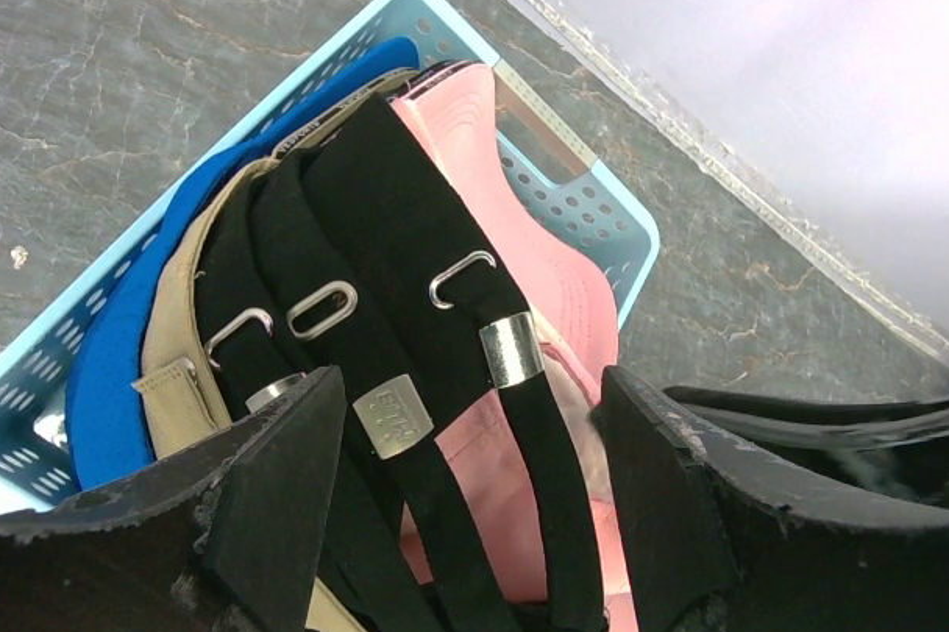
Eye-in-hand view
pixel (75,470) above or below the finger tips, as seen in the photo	below
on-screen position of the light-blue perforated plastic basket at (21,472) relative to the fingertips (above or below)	below
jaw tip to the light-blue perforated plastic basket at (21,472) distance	179 millimeters
